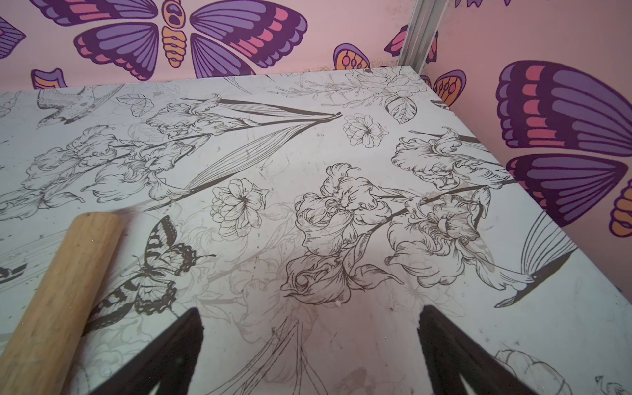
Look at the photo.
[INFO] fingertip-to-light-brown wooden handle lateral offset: Left: 6.5 inches
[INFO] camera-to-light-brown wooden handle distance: 5.9 inches
